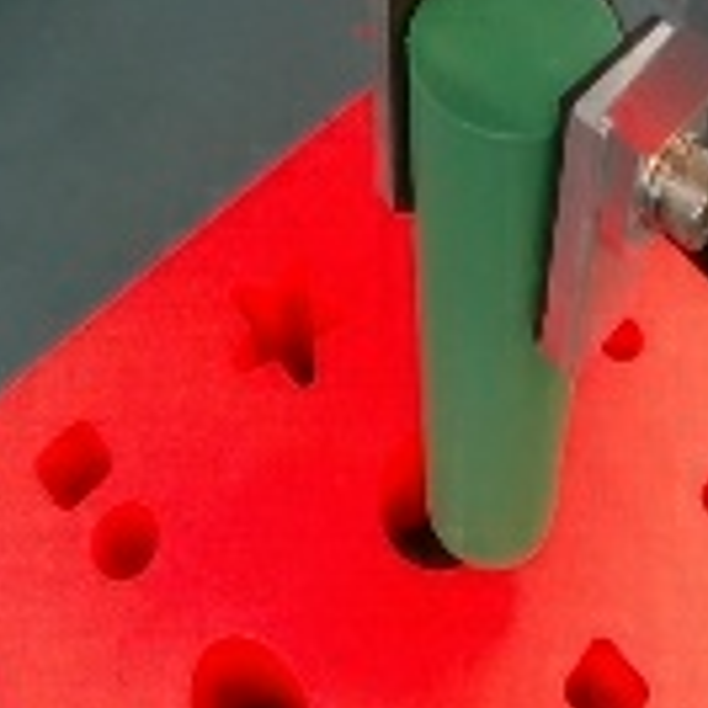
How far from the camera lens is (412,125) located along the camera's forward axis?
0.421ft

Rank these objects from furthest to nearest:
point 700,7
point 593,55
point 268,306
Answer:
point 268,306 > point 593,55 > point 700,7

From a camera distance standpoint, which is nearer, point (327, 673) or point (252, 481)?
point (327, 673)

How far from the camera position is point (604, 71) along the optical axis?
0.11 metres

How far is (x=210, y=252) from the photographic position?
27.8 centimetres

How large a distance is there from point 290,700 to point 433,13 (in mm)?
159

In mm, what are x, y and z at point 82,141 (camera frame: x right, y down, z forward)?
(-113, -67, 368)

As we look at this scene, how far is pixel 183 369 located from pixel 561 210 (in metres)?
0.17

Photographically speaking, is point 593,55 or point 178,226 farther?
point 178,226

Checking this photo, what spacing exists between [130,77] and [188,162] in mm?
48

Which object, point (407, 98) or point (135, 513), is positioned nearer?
point (407, 98)

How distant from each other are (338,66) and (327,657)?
0.23 meters

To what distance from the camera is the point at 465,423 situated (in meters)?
0.15

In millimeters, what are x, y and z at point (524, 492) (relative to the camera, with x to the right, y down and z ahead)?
(35, 21, 168)

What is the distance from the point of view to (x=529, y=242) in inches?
4.89

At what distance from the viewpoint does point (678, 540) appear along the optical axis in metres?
0.23

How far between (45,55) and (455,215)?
317mm

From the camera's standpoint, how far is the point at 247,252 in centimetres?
27.8

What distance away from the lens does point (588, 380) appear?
254mm

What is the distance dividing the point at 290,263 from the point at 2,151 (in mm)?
159

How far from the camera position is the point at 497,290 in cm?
13.0

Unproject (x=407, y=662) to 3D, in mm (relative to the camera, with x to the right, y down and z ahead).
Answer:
(14, 61, 217)

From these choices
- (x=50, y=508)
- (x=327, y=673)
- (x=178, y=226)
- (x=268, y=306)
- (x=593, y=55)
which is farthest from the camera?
(x=178, y=226)
